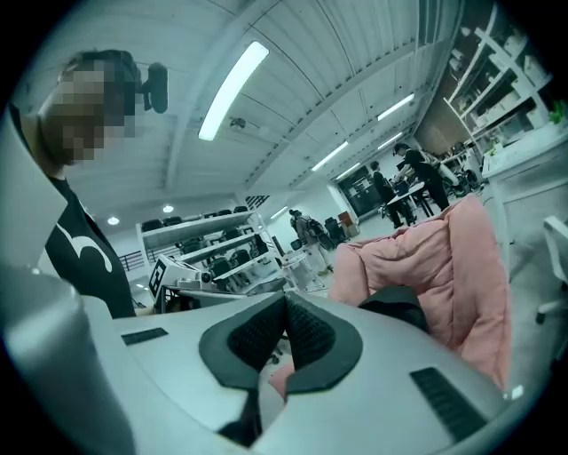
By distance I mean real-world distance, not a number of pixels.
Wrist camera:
the spot at pixel (319, 179) to the spot at pixel (289, 154) dist = 7.4 feet
the spot at pixel (289, 154) depth estimate = 10.6 feet
farther one between the spot at pixel (319, 179) and the spot at pixel (367, 129) = the spot at pixel (319, 179)
3D dist the spot at pixel (356, 288) to the spot at pixel (300, 170) = 14.5 feet
camera depth of the spot at pixel (300, 170) = 14.3 feet
point-to-point distance the spot at pixel (367, 129)–the spot at pixel (195, 134) = 14.7 feet
depth to the spot at pixel (236, 154) = 7.9 feet
the spot at pixel (195, 134) distance to camera = 5.0 feet
